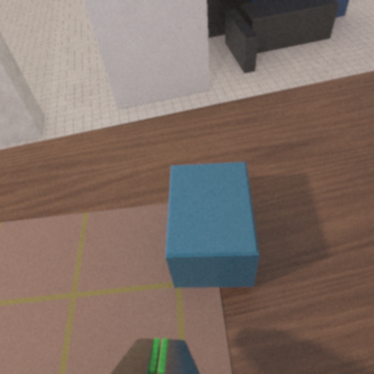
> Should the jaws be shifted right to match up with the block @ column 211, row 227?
yes
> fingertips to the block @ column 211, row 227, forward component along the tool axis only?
about 34 mm
